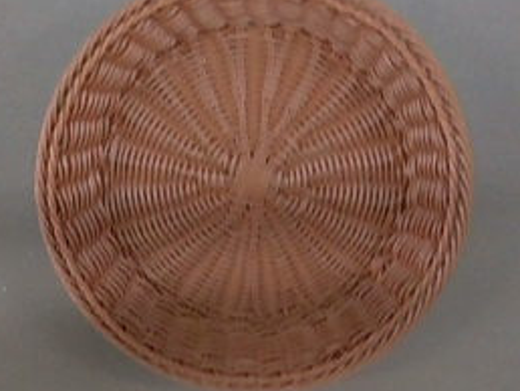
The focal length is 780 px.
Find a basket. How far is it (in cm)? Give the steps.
Position in the image: (256, 174)
Edges: (37, 178), (470, 178)
Size in pixels = 470 - 37 = 433 px
Physical size ≈ 28.9 cm
Distance = focal length * physical size / size in pixels = 780 * 28.9 / 433 = 52.1 cm
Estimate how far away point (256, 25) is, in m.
0.542
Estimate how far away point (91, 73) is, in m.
0.516
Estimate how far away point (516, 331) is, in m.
0.600
